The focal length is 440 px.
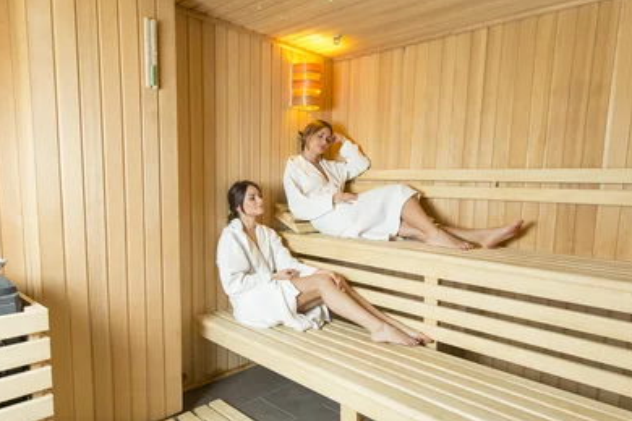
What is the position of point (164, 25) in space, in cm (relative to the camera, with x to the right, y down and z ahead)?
(-75, -90, 220)

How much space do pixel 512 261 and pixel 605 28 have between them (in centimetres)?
127

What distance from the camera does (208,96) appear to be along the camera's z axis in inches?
107

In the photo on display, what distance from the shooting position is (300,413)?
2.37 metres

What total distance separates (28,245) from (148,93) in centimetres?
89

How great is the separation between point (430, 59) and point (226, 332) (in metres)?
2.11

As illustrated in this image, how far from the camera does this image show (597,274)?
177cm

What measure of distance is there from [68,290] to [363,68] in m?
2.41

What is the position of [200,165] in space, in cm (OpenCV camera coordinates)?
(-71, -27, 268)

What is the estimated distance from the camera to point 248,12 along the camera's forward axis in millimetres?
2595

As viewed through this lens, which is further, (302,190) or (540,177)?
(302,190)

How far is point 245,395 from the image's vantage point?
2.57 metres

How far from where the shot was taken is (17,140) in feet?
6.26

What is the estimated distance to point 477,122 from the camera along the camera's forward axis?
8.90 feet

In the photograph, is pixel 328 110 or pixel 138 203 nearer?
pixel 138 203

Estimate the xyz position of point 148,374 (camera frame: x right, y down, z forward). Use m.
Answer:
(-0.86, 0.84, 2.16)

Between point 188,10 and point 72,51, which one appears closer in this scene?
point 72,51

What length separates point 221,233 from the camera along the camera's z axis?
2.79 meters

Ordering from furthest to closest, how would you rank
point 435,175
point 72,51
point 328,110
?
point 328,110 → point 435,175 → point 72,51

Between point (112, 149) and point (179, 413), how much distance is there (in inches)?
56.1

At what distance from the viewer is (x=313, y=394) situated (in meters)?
2.61

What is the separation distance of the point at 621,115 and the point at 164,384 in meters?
2.67

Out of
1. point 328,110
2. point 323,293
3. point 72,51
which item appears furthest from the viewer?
point 328,110
